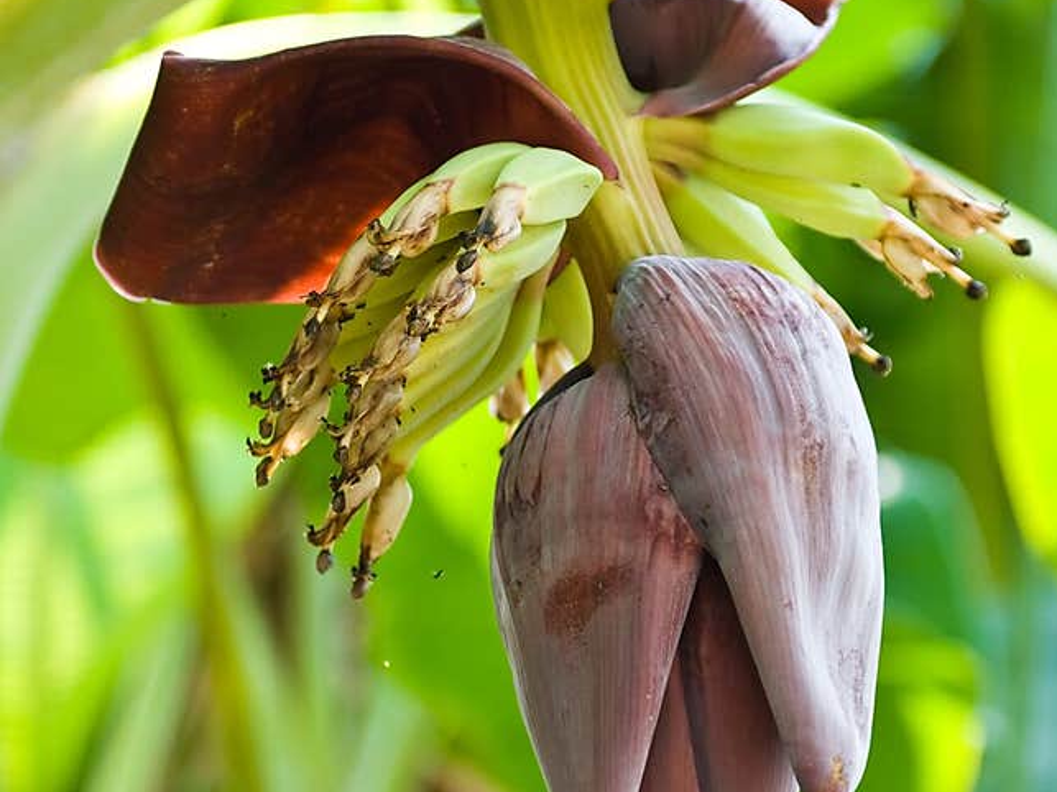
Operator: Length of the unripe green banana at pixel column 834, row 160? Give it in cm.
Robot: Around 13.3 cm
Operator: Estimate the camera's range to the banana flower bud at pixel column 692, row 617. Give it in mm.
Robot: Around 890 mm
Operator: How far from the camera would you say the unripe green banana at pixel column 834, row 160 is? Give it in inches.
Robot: Around 40.4 in
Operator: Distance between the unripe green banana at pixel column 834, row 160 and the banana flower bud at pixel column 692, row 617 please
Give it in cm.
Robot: Around 19.7 cm
